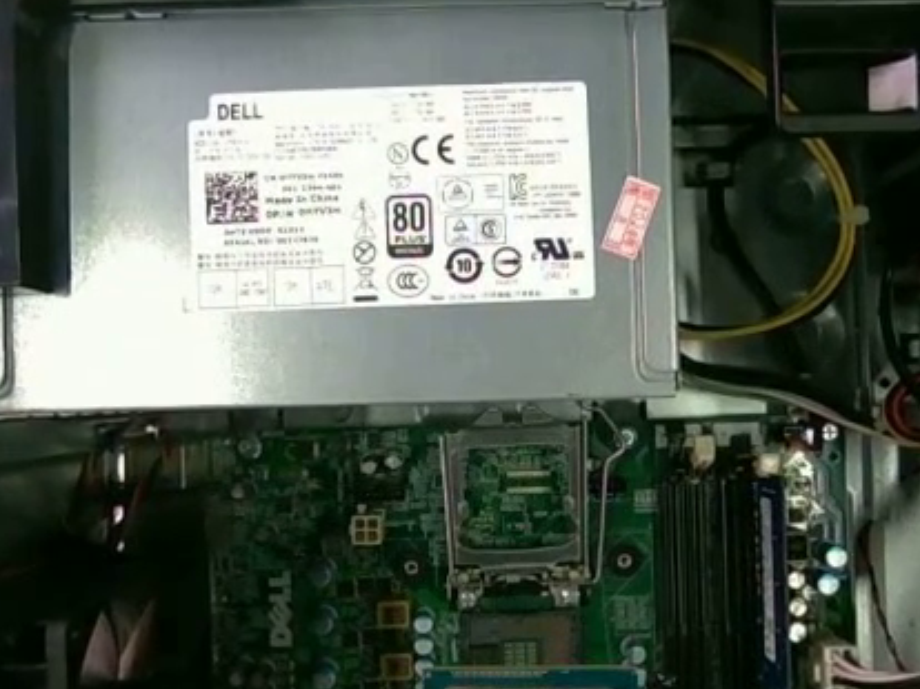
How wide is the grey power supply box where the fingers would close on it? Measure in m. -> 0.078 m
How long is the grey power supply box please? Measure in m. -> 0.112 m
